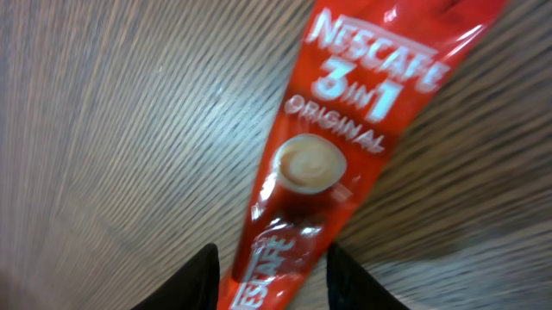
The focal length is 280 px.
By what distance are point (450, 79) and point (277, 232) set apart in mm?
60

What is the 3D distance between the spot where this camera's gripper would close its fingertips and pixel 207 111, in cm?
5.4

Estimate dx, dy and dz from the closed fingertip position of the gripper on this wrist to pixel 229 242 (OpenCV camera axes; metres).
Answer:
(-0.018, 0.002, 0.022)

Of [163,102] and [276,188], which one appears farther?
[163,102]

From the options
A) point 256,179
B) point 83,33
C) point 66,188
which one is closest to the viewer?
point 256,179

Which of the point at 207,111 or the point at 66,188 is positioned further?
the point at 66,188

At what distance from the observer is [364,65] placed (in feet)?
0.20

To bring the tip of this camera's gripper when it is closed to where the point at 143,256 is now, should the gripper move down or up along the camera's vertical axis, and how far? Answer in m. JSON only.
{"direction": "down", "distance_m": 0.020}

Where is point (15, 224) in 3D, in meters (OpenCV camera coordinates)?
(-0.193, 0.053, 0.208)

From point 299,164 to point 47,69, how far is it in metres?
0.12

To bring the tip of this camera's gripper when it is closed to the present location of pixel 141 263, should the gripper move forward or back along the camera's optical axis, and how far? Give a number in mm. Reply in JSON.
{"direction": "forward", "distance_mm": 59}

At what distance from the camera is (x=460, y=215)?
0.243 feet

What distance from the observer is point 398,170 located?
76 mm

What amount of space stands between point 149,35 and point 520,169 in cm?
11.1

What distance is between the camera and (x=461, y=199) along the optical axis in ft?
0.24

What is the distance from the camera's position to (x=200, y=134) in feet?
0.33

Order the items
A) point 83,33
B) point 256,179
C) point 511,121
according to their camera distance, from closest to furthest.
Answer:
1. point 511,121
2. point 256,179
3. point 83,33

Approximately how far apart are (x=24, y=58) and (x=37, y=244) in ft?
0.50

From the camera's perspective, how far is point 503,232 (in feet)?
0.23

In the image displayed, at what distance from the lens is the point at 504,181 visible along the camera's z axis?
0.219 ft

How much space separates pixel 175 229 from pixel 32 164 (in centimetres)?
10.4

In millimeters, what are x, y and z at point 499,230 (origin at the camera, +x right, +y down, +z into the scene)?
(59, 20, 72)

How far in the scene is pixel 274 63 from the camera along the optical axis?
7.9 centimetres

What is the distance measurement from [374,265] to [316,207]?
0.109 ft

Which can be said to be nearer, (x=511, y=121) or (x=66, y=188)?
(x=511, y=121)

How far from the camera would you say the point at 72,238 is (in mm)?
177

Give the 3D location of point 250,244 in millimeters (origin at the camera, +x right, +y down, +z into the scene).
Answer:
(-7, 29, 89)
